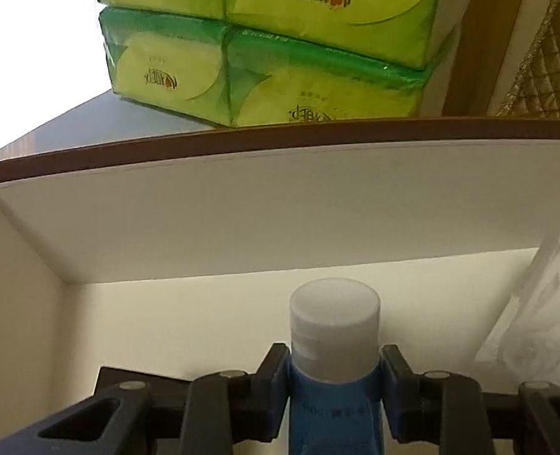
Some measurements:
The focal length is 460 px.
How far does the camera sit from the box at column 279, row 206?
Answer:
22.0 centimetres
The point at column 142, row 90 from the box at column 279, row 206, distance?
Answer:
20.1 centimetres
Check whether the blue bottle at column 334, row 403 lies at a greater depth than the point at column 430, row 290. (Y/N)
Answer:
N
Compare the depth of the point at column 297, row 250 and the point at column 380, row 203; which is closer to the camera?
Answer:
the point at column 380, row 203
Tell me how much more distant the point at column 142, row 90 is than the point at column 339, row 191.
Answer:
13.9 centimetres
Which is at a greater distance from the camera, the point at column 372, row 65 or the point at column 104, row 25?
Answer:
the point at column 104, row 25
